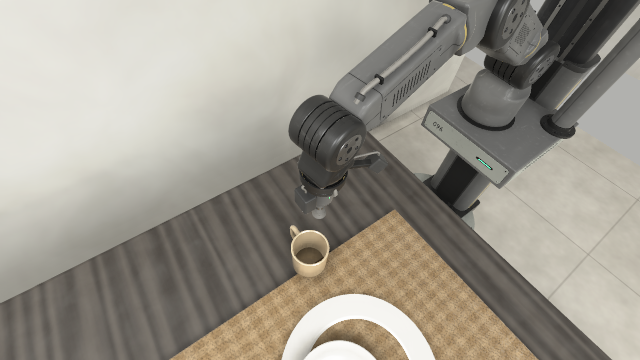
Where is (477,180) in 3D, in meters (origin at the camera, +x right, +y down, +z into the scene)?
(0.630, 0.002, 1.229)

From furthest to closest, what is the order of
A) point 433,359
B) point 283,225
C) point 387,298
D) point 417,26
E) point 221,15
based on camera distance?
point 221,15
point 283,225
point 387,298
point 433,359
point 417,26

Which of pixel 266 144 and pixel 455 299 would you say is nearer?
pixel 455 299

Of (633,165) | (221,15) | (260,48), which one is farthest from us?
(633,165)

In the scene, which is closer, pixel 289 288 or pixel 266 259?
pixel 289 288

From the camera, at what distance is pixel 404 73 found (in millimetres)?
365

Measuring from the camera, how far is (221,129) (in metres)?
1.26

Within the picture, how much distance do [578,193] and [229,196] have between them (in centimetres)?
204.7

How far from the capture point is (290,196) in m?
0.81

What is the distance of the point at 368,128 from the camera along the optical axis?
389mm

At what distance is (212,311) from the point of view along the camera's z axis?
636 millimetres

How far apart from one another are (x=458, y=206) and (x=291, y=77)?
3.050 ft

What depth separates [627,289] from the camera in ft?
4.91

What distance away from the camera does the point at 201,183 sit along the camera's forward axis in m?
1.42

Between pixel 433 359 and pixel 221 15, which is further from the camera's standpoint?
pixel 221 15

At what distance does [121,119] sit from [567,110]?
1.29 metres

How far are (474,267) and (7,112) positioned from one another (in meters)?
1.23

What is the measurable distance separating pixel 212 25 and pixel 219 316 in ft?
2.73

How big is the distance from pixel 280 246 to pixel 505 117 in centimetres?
66.7

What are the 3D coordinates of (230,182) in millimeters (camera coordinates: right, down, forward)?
(-448, 13, 1540)

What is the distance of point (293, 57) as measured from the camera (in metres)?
1.23

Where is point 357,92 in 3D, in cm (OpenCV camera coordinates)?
(4.3, -10.0, 35.2)

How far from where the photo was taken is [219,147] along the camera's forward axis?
132.8 centimetres
